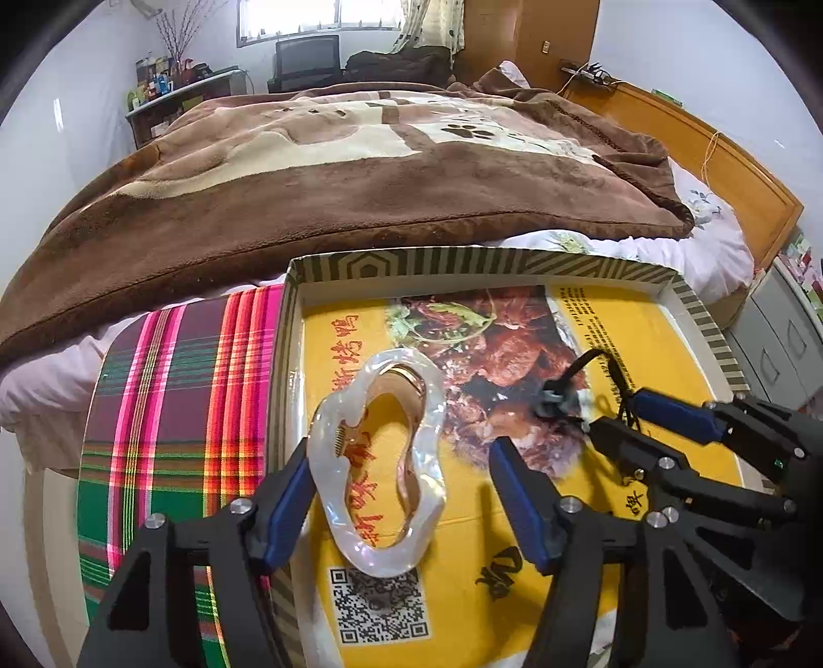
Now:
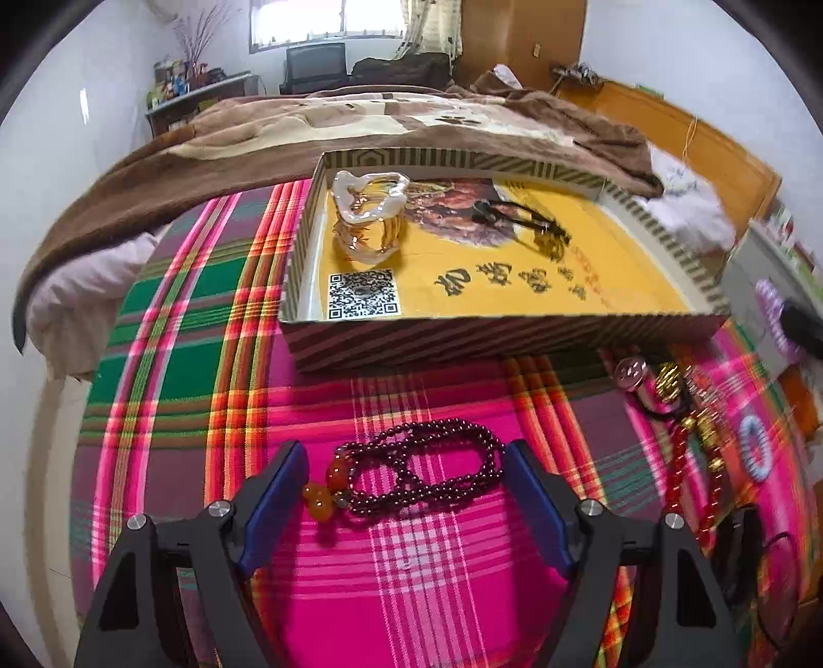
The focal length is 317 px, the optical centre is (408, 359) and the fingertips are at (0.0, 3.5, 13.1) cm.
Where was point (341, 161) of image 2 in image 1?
[320, 272]
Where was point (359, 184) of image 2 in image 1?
[353, 419]
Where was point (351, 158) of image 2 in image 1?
[336, 267]
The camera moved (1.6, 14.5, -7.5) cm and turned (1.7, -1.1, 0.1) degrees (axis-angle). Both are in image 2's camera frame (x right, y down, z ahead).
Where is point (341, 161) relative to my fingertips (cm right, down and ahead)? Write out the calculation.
In image 1: (320, 272)
Lens distortion: too large to triangulate
Depth by eye ≈ 25.6 cm
Right of the camera ≈ -6.4 cm
Down from the camera ≈ -19.2 cm
From the fingertips = (right, down, depth) - fingertips = (-6.4, -19.2, 25.6) - (0.0, 3.5, 13.1) = (-6.4, -22.7, 12.5) cm
Between the fingers? no
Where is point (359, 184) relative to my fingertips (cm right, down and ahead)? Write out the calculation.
In image 1: (353, 419)
Lens distortion: too large to triangulate
Depth by eye ≈ 19.3 cm
Right of the camera ≈ -3.4 cm
Down from the camera ≈ -12.1 cm
From the fingertips = (right, down, depth) - fingertips = (-3.4, -12.1, 19.3) - (0.0, 3.5, 13.1) = (-3.4, -15.6, 6.2) cm
Between the fingers? no
